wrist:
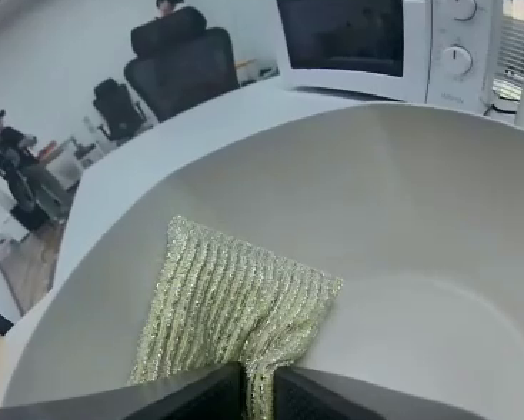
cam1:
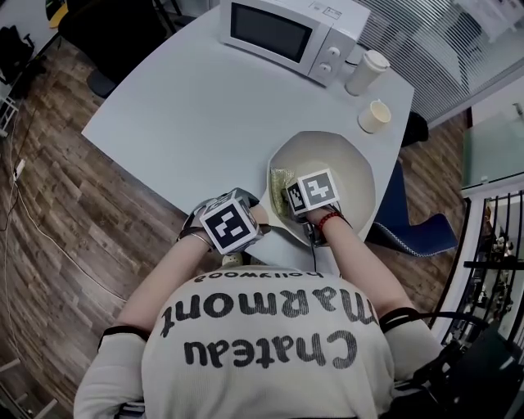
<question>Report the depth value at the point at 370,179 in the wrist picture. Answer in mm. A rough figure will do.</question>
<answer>126mm</answer>
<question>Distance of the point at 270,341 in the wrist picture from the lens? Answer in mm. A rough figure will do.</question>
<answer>98mm</answer>
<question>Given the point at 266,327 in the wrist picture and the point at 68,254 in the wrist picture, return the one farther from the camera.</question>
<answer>the point at 68,254 in the wrist picture</answer>
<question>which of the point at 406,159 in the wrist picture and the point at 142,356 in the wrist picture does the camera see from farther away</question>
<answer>the point at 406,159 in the wrist picture</answer>
